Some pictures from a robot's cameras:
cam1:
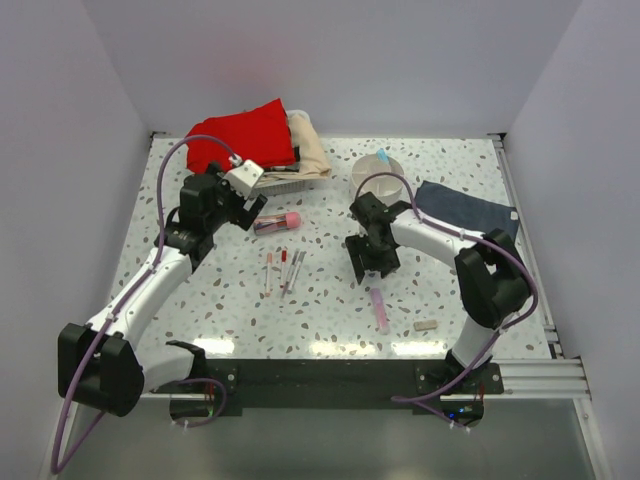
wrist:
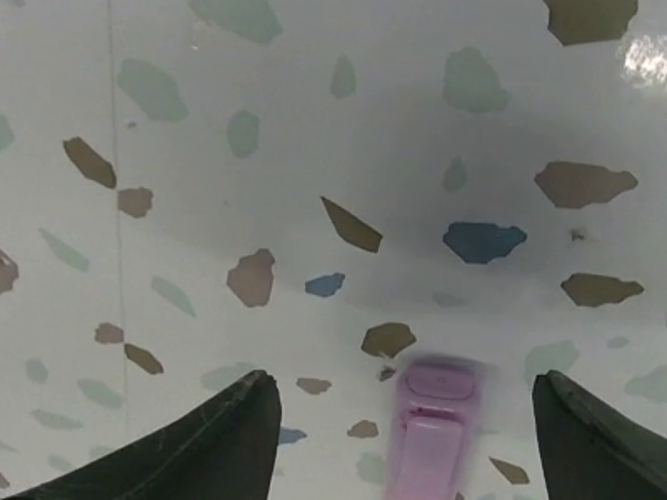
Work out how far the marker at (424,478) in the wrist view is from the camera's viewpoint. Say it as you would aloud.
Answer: seven inches
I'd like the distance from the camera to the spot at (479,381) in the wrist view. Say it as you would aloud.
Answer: seven inches
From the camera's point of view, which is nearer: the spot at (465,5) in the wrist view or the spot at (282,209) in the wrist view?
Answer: the spot at (465,5) in the wrist view
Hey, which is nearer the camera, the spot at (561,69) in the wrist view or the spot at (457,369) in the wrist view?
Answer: the spot at (561,69) in the wrist view
